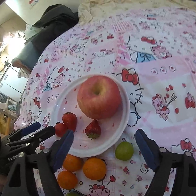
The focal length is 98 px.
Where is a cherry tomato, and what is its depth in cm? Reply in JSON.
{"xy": [60, 129], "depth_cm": 19.6}
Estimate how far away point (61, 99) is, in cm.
25.6
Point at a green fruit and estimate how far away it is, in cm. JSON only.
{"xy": [124, 150], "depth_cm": 14.1}
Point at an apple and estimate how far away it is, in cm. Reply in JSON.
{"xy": [99, 97], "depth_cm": 15.7}
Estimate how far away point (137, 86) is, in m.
0.192
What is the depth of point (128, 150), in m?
0.140
